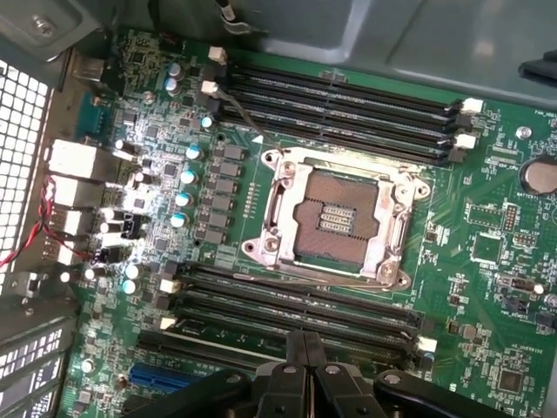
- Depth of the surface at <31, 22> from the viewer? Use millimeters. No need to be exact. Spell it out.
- One hundred forty-three millimetres
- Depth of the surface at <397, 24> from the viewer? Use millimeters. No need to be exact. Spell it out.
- One hundred sixty-one millimetres
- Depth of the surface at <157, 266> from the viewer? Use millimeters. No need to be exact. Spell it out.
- Two hundred twelve millimetres
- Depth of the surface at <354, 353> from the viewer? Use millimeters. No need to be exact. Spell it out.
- Two hundred three millimetres
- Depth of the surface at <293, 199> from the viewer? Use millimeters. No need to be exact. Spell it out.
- Two hundred four millimetres
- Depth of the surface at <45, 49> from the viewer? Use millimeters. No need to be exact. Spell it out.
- One hundred sixty-one millimetres
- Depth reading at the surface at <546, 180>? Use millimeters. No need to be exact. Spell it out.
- One hundred ninety-eight millimetres
